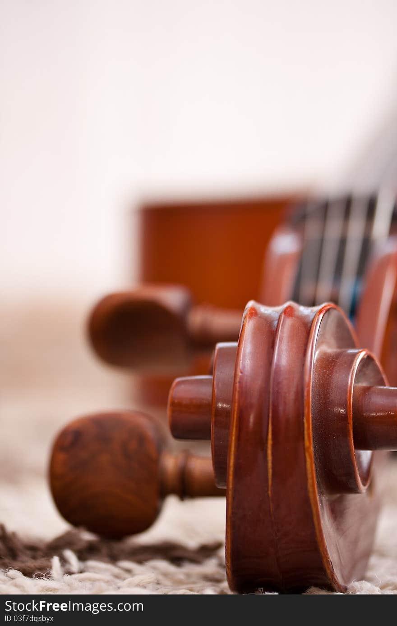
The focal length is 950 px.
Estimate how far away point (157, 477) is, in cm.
18.0
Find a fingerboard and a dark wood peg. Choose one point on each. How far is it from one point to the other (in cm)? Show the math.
Fingerboard: pixel (340, 246), depth ~ 25.6 cm
Dark wood peg: pixel (121, 473), depth ~ 18.2 cm
Difference in the image plane ~ 7.2 cm
Depth difference = 25.6 - 18.2 = 7.4 cm
Straight-line distance = sqrt(difference in the image plane**2 + depth difference**2) = sqrt(7.2**2 + 7.4**2) = 10.3 cm
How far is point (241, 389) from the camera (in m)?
0.145
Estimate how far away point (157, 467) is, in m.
0.181
